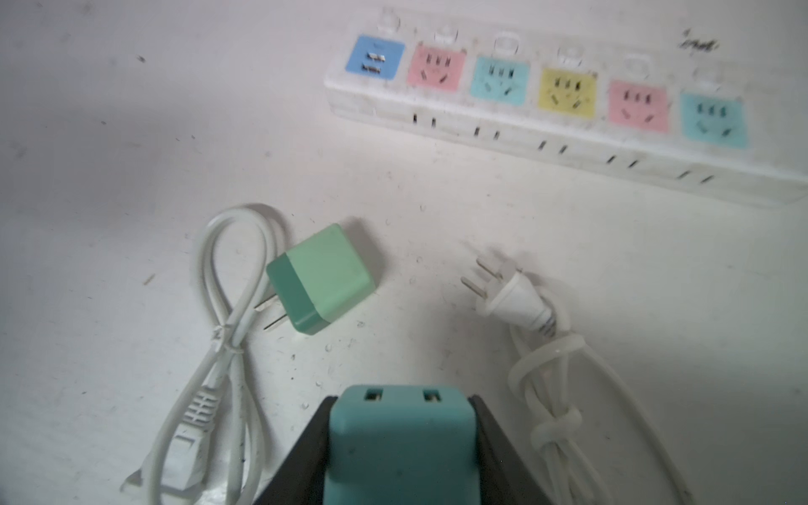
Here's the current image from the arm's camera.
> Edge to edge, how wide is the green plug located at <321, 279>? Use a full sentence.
A gripper closing on the green plug located at <321, 279> needs an opening of about 1.8 in.
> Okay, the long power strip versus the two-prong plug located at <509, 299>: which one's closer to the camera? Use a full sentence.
Of the two, the long power strip and the two-prong plug located at <509, 299>, the one nearest the camera is the two-prong plug.
